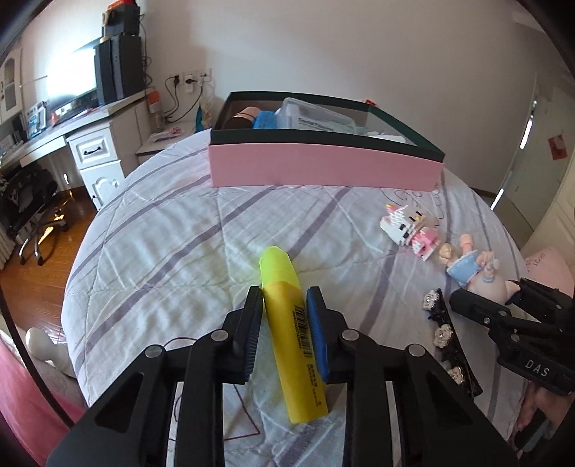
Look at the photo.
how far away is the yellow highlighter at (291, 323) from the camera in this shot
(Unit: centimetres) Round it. 10cm
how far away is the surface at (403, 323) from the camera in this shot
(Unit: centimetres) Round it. 12cm
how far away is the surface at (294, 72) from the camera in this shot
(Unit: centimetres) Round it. 106cm
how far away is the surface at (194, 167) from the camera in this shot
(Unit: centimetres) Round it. 23cm
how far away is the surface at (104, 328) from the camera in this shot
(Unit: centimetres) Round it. 10cm
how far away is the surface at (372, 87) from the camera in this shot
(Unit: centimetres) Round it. 114cm
